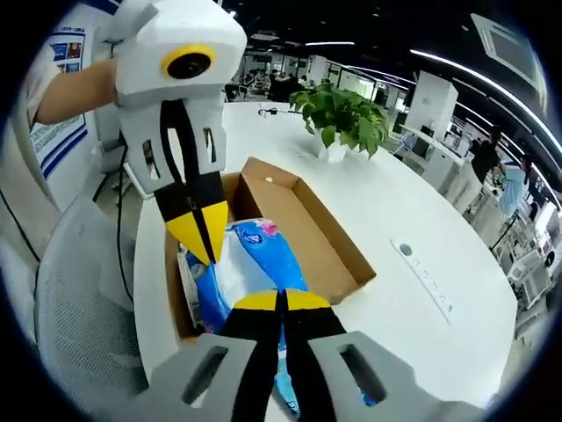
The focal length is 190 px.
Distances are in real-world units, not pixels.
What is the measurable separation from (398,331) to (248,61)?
22.401 ft

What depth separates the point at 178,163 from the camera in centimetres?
54.3

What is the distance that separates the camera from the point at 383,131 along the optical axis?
1.899ft

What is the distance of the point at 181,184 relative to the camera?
0.358ft

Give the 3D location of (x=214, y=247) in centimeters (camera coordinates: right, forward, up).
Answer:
(-5.0, 13.0, -3.0)

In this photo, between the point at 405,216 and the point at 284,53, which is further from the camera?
the point at 284,53

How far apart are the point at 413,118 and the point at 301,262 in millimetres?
5647

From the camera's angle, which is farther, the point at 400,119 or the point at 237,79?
the point at 237,79

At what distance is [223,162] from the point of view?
4.96 inches

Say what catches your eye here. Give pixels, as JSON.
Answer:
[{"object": "small white printed carton", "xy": [186, 268]}]

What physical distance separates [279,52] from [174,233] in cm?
691.2

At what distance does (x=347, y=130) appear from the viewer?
1.783ft

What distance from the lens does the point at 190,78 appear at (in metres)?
0.074

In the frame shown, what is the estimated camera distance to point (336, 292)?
240mm

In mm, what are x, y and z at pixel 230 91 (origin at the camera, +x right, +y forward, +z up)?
(-1466, 4393, 3301)

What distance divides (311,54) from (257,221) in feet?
22.819

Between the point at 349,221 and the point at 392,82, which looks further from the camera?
the point at 392,82

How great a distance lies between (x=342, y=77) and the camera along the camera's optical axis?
4.979 metres
